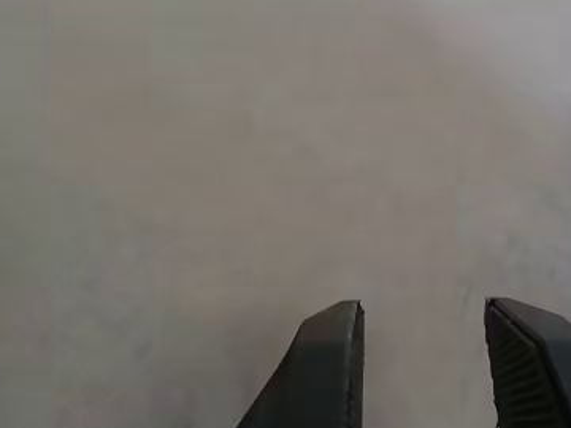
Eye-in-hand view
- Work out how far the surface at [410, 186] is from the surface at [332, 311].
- 9.1 centimetres.
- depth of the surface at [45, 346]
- 11.0 centimetres.
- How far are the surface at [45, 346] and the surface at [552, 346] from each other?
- 8.4 centimetres.
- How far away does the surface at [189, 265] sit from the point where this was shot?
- 13.0 centimetres.
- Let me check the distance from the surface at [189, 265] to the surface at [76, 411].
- 3.6 centimetres.
